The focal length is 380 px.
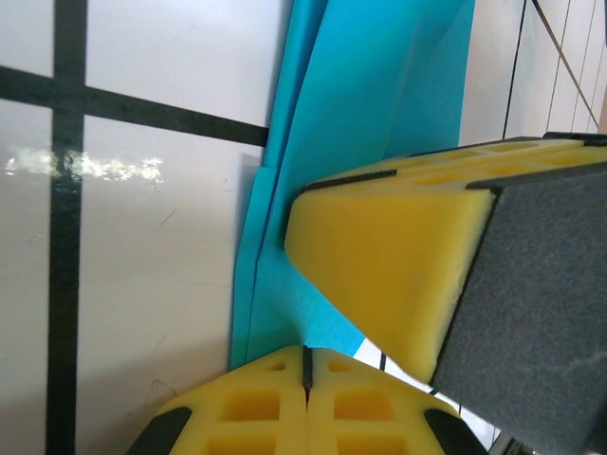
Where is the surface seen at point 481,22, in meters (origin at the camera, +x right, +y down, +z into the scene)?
(0.073, -0.084, 0.151)

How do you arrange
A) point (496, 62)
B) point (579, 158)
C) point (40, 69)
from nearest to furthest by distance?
point (40, 69)
point (579, 158)
point (496, 62)

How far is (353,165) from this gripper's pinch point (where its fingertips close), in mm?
52

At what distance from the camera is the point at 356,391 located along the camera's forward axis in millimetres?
70

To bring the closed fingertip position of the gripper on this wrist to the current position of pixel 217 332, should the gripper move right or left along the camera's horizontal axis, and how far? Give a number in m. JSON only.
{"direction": "left", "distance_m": 0.019}

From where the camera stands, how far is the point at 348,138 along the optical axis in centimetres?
9.3

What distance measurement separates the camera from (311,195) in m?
0.075

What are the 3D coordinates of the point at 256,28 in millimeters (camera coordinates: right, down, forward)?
(-9, -39, 72)

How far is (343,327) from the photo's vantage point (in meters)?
0.108

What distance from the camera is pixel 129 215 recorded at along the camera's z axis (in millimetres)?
60

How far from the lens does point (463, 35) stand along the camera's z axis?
12.3 cm

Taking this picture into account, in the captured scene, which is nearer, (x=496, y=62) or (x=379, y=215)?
(x=379, y=215)

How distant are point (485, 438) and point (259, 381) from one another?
0.919ft

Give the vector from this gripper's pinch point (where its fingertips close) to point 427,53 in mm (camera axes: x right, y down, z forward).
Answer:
(36, -86, 17)

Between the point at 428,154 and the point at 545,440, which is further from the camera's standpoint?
the point at 428,154

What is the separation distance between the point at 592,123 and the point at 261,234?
49.9 cm

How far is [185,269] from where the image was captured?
0.228ft

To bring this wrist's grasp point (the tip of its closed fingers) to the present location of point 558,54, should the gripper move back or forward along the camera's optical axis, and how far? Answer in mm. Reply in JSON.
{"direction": "forward", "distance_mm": 162}

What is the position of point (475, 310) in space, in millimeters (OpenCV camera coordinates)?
(27, 12, 58)

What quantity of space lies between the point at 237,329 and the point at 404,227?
4.2 centimetres

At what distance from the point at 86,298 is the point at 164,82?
36 millimetres

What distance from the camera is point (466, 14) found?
0.399ft

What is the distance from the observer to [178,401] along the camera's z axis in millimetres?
67

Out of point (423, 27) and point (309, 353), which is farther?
point (423, 27)

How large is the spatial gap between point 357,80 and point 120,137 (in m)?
0.057

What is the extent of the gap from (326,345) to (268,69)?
7.2 centimetres

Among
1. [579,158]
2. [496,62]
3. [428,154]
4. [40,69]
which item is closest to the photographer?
[40,69]
